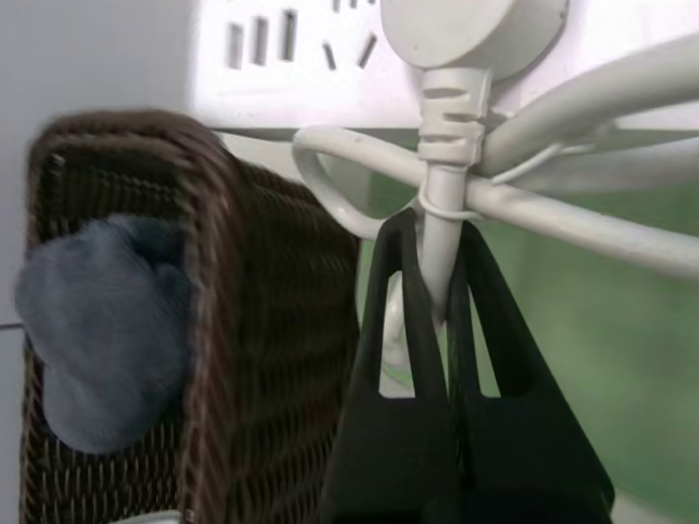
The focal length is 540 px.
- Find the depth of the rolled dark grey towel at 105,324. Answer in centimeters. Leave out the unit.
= 20.4
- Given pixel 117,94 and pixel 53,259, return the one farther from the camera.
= pixel 117,94
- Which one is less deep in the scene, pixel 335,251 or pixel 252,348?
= pixel 252,348
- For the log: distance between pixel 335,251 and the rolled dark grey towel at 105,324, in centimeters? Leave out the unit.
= 9.4
